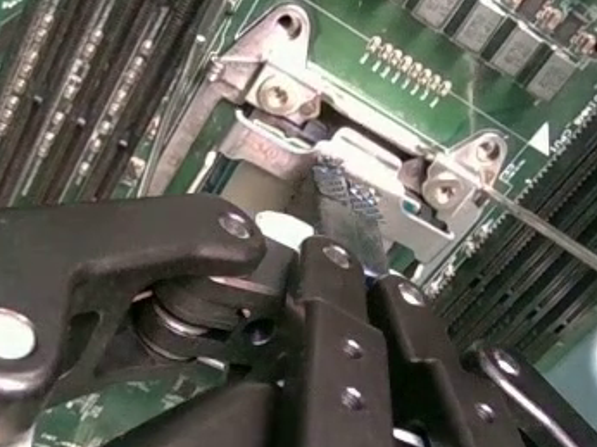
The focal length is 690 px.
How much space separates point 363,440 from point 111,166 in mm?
106

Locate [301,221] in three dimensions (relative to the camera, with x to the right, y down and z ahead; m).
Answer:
(0.000, 0.000, 0.149)

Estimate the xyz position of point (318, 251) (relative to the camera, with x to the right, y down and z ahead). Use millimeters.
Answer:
(3, 5, 118)

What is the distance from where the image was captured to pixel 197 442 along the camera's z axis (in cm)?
7.1

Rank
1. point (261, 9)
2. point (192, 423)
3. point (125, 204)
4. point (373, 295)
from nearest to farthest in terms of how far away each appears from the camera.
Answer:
point (192, 423) < point (125, 204) < point (373, 295) < point (261, 9)

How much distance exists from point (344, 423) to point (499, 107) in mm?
106

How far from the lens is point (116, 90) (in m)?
0.151

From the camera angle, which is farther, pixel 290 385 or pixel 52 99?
pixel 52 99

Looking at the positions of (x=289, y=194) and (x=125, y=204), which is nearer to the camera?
(x=125, y=204)

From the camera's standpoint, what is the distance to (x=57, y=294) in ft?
0.250

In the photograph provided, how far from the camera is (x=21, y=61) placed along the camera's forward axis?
14.5 centimetres

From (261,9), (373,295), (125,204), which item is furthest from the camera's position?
(261,9)

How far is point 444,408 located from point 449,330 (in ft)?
0.329

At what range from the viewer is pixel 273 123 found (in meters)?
0.154

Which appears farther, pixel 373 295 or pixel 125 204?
pixel 373 295

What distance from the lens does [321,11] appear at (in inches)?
5.79

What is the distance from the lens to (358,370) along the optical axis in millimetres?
87

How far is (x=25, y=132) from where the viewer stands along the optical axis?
153 millimetres

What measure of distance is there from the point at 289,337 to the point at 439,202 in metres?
0.081

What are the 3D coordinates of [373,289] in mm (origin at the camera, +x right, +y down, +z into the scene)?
(14, 12, 126)

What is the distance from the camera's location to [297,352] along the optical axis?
0.088m

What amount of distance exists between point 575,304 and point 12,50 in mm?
153

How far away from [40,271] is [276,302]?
0.141 feet
